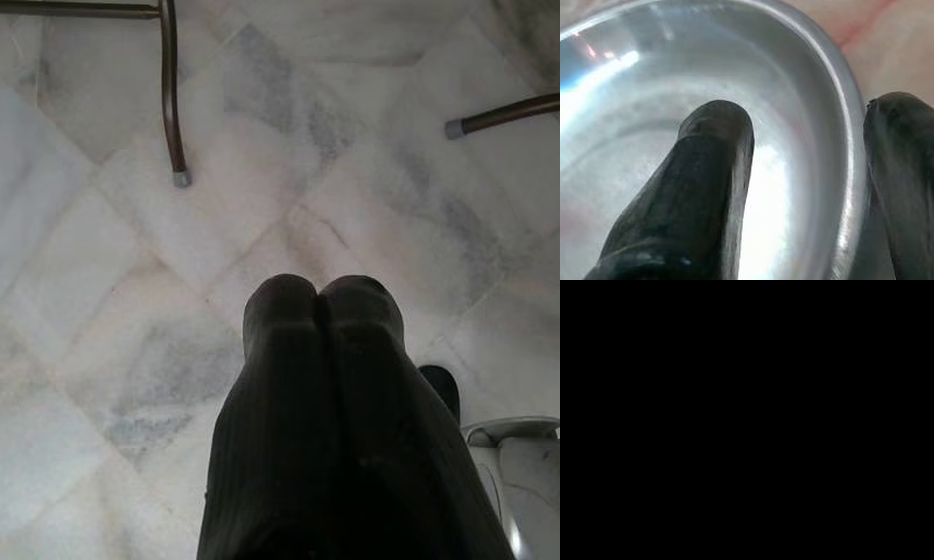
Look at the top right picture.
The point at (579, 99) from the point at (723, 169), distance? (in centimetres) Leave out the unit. 16.1
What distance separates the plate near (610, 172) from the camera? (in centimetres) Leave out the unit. 18.8
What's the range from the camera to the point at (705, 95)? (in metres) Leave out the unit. 0.191
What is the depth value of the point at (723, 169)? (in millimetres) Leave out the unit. 69
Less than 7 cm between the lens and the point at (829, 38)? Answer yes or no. No.
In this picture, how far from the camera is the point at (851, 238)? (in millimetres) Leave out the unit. 105
